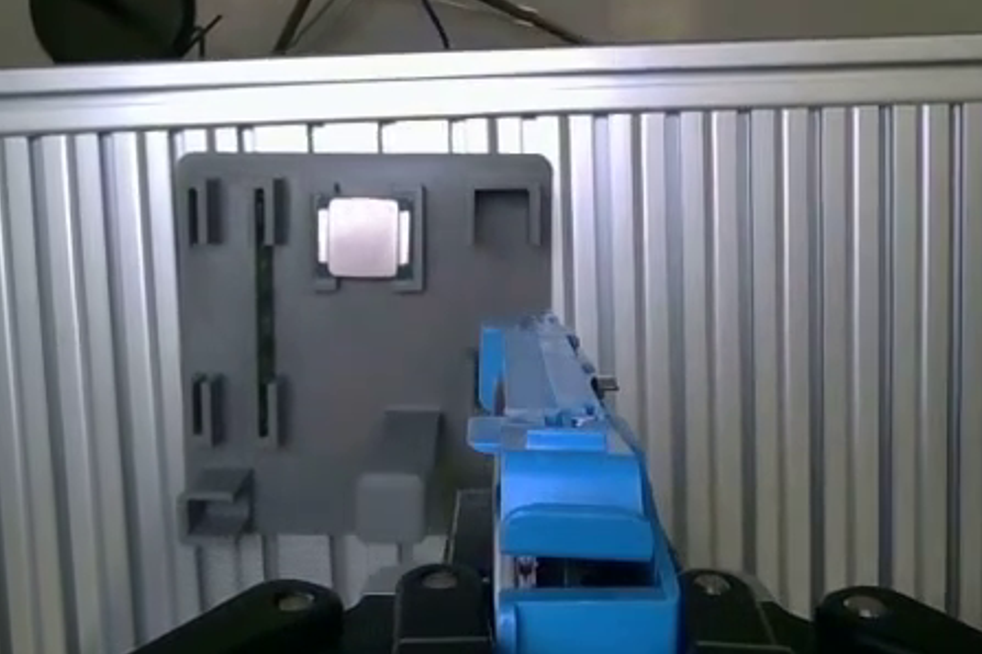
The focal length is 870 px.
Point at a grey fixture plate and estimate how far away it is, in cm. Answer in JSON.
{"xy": [280, 376], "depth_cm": 48.3}
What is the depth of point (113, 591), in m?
0.495
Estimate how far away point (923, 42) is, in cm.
48.3
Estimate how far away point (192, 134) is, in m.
0.487
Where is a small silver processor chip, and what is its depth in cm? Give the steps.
Location: (363, 235)
Edges: (319, 238), (405, 238)
Span in the image = 405 - 319 = 86 px
Physical span ≈ 4.6 cm
Depth = focal length × physical span / span in the image = 870 × 4.6 / 86 = 46.5 cm
